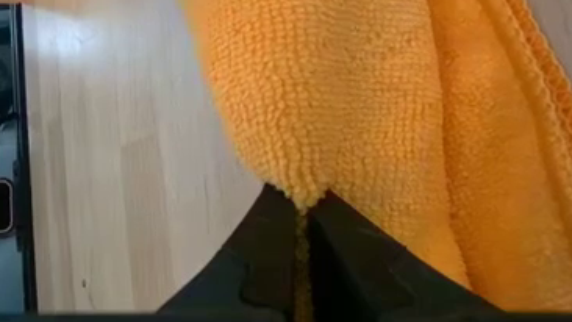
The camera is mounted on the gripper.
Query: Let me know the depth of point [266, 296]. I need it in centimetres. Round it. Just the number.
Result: 7
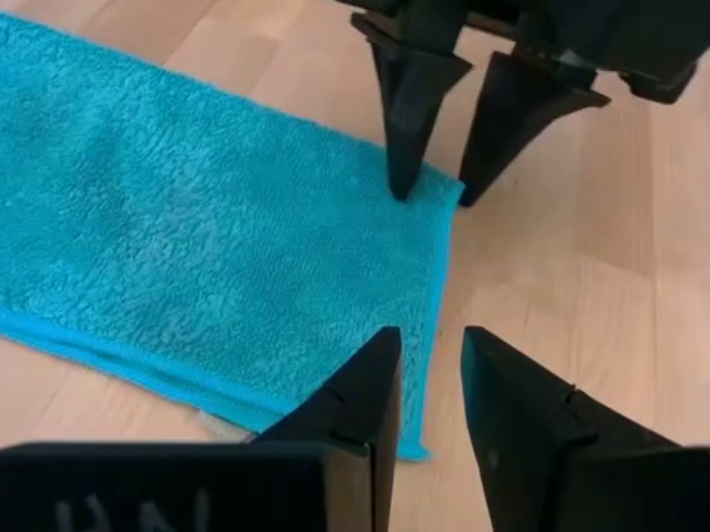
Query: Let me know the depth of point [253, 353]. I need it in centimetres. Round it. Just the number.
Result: 19
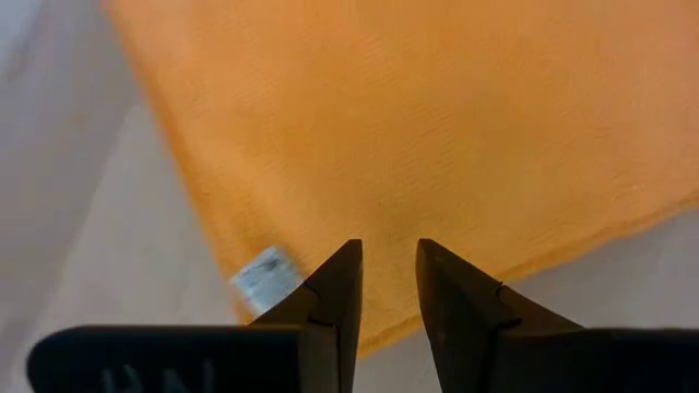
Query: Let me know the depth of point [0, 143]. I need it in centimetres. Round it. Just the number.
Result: 14
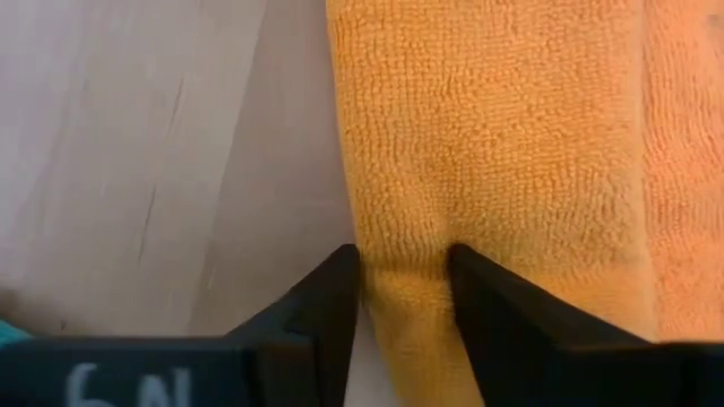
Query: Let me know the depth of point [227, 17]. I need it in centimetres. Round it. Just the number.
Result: 10
